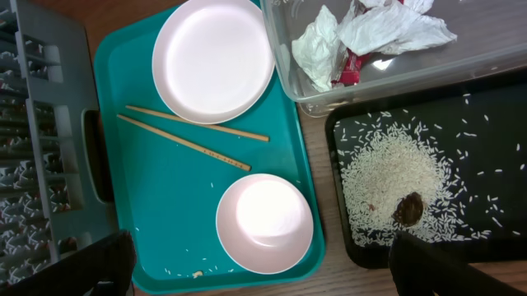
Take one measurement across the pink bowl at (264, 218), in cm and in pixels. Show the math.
True size ≈ 11.9 cm
Opposite edges: (228, 188), (300, 260)
Apparent size = √((300 − 228)² + (260 − 188)²) = 102 px
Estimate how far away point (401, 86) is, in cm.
25.3
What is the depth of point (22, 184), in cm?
46.5
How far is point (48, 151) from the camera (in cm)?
35.6
